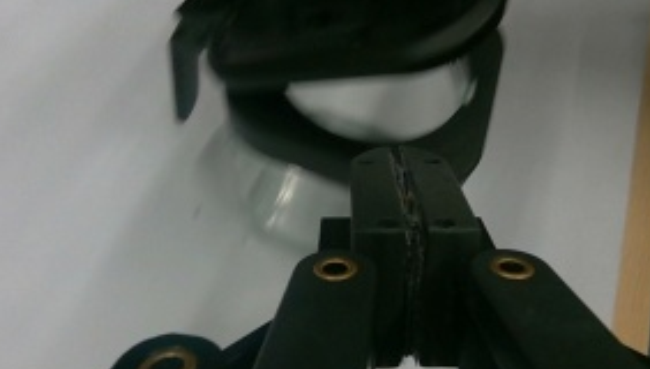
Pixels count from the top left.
> Measure how far point (586, 176) and point (74, 351) are from each other.
a. 3.1 inches
b. 5.4 inches
c. 9.1 inches
c. 9.1 inches
> closer to camera: point (399, 155) or point (167, 74)?
a. point (167, 74)
b. point (399, 155)
b. point (399, 155)
> Length of the straight line joining point (399, 155) and point (167, 74)?
a. 6.4 inches
b. 2.7 inches
c. 9.8 inches
d. 4.2 inches
a. 6.4 inches
> what depth is point (586, 176) at
a. 13.5 inches
b. 9.3 inches
c. 19.7 inches
d. 6.4 inches
b. 9.3 inches
> Tell me how far into the scene point (540, 201) sits, measured from the camera.
a. 8.9 inches
b. 5.1 inches
a. 8.9 inches
> I'd like to know which is nearer the camera: point (74, 351) or point (146, 123).
a. point (146, 123)
b. point (74, 351)
b. point (74, 351)
